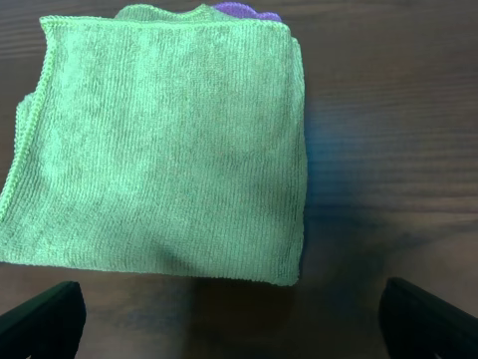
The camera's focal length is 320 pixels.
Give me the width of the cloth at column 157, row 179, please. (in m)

Around 0.155 m.

